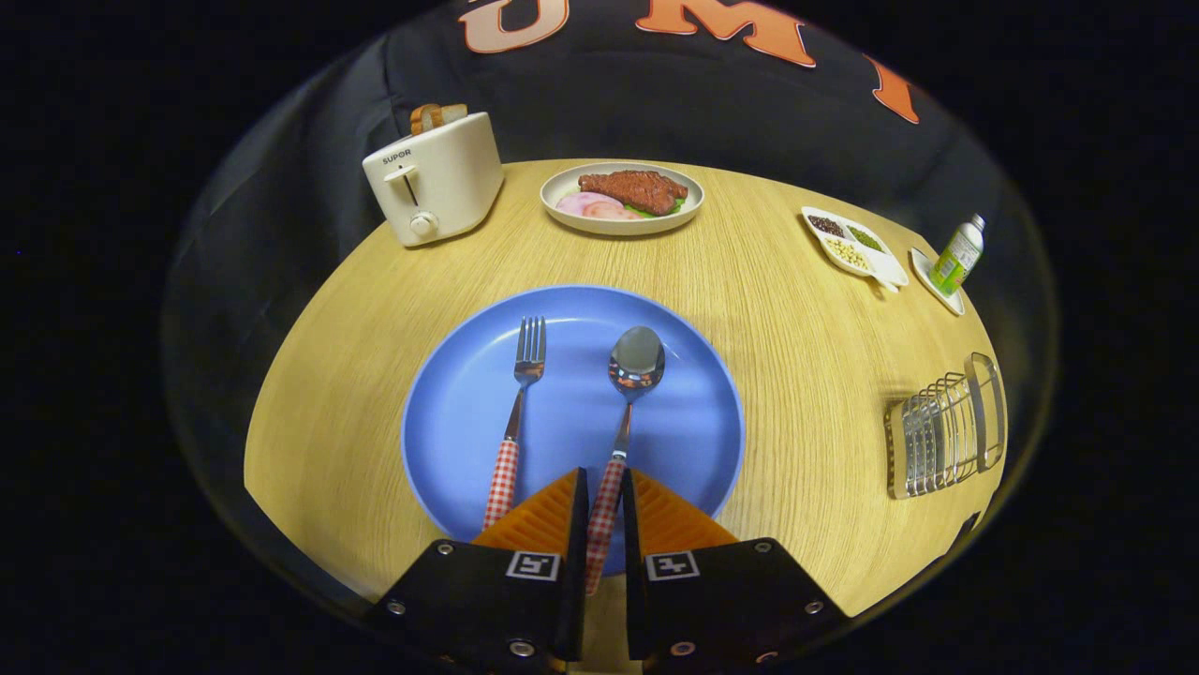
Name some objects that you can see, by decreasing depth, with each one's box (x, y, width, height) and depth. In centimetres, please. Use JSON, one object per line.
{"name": "white oval plate", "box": [540, 162, 164, 74], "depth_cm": 36.4}
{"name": "cooked meat", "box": [578, 170, 110, 46], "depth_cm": 32.5}
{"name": "white toaster", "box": [363, 112, 140, 135], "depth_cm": 24.2}
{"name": "metal fork", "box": [483, 317, 63, 213], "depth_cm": 21.6}
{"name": "blue plate", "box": [400, 286, 345, 255], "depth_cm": 17.5}

